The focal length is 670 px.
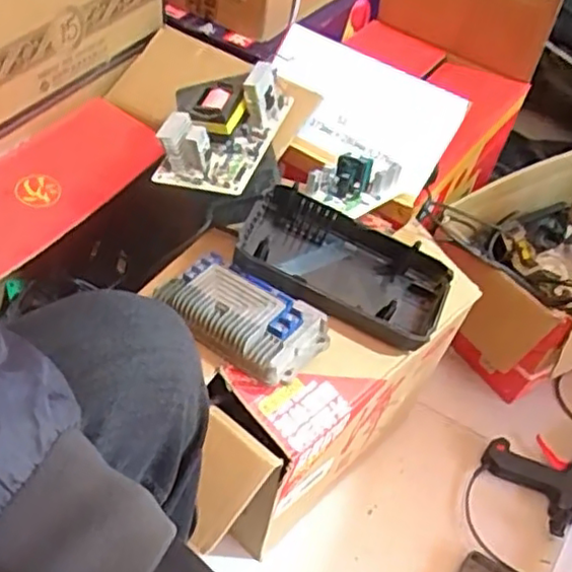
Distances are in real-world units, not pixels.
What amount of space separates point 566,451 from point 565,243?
1.309 feet

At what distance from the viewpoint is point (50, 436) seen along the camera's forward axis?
0.307m

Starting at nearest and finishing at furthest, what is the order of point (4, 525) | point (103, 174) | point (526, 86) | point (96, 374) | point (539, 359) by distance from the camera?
1. point (4, 525)
2. point (96, 374)
3. point (103, 174)
4. point (539, 359)
5. point (526, 86)

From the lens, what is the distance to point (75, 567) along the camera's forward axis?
282 millimetres

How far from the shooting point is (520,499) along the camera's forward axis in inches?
35.59

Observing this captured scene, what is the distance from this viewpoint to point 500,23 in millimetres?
1068

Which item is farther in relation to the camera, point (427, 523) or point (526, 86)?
point (526, 86)

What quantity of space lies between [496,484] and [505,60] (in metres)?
0.652

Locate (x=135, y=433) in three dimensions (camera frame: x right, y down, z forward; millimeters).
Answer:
(-87, 85, 371)

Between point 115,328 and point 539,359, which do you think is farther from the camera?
point 539,359

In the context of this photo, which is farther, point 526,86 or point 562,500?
point 526,86

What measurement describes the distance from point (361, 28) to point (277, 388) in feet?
2.566

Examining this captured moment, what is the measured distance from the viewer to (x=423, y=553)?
84.3 cm

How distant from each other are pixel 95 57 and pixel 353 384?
59.0cm

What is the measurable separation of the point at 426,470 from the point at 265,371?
1.386ft

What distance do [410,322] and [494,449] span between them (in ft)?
1.061

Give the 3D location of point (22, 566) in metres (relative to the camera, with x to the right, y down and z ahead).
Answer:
(-0.118, 0.125, 0.281)

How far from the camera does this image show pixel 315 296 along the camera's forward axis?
0.670 metres

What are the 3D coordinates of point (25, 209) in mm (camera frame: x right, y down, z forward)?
(-326, -94, 824)

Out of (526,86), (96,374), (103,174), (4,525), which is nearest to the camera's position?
(4,525)

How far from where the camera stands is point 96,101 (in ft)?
3.120

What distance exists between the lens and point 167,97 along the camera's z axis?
0.937 metres

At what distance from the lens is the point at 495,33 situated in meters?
1.087
